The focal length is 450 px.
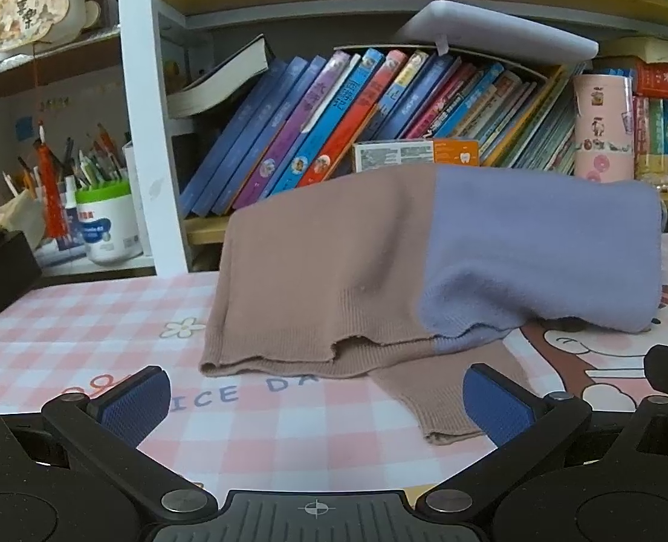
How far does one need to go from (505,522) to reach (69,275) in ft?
2.139

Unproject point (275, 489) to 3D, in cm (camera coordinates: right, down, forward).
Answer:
(-2.6, 10.1, 19.0)

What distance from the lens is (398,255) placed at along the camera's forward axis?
0.347 metres

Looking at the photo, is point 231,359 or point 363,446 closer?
point 363,446

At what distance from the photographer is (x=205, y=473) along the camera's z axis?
7.89 inches

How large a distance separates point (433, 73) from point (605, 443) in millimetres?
522

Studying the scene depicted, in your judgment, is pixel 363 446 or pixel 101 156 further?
pixel 101 156

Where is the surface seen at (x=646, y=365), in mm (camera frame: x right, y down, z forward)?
(127, 39, 148)

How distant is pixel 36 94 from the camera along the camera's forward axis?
67.3 cm

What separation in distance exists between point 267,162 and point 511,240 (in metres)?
0.317

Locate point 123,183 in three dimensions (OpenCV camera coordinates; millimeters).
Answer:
(-266, -110, 521)

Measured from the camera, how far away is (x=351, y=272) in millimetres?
318

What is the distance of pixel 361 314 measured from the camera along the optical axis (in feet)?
0.964

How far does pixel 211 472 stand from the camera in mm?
201

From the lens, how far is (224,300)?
0.366 meters

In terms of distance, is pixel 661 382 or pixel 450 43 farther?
pixel 450 43

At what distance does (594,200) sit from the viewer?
1.041 feet

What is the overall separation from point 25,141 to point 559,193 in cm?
88.1

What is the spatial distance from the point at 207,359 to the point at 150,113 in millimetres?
285

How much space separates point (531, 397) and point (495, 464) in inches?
1.59

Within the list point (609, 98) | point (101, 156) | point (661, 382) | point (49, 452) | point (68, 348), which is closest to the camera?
point (49, 452)

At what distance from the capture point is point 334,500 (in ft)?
0.202

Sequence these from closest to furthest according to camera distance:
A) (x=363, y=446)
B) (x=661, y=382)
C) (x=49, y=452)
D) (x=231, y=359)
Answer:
(x=49, y=452) < (x=661, y=382) < (x=363, y=446) < (x=231, y=359)
